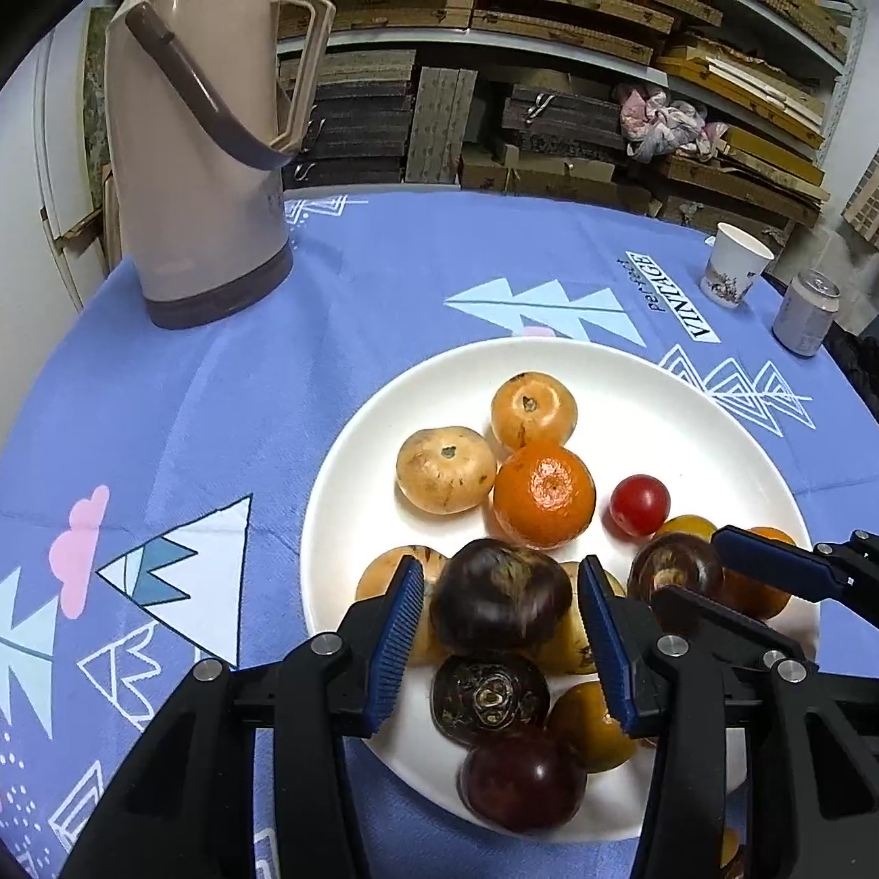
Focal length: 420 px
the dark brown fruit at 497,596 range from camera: 0.121 m
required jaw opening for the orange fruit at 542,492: 0.044 m
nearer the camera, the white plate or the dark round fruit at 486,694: the dark round fruit
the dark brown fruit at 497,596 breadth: 0.041 m
